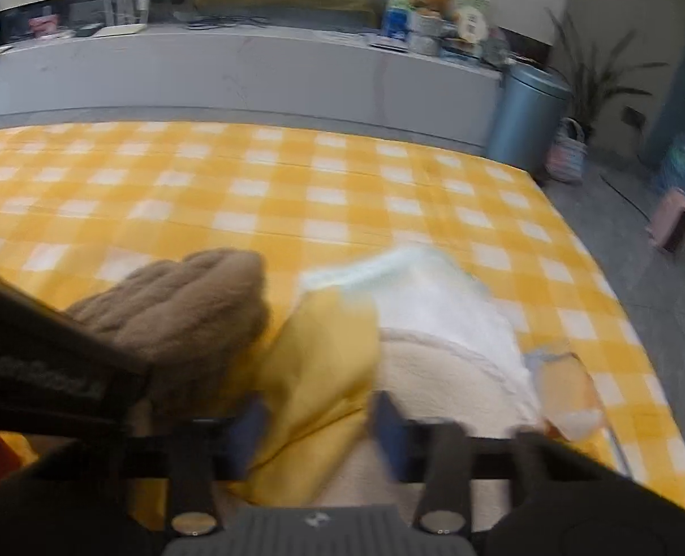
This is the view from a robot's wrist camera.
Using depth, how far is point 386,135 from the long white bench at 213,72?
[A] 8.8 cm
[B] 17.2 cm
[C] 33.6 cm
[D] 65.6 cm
D
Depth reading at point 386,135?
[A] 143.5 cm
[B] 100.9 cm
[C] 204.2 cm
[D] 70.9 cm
A
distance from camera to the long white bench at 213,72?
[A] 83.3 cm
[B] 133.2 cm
B
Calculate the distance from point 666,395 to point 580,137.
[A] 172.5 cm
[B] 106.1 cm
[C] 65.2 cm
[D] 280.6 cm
B
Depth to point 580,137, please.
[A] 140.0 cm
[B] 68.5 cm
A
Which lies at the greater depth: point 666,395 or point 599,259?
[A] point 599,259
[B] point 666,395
A
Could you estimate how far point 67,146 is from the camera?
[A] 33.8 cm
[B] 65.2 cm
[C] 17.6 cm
A
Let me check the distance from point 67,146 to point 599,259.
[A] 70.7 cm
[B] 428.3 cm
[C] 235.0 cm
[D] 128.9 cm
D
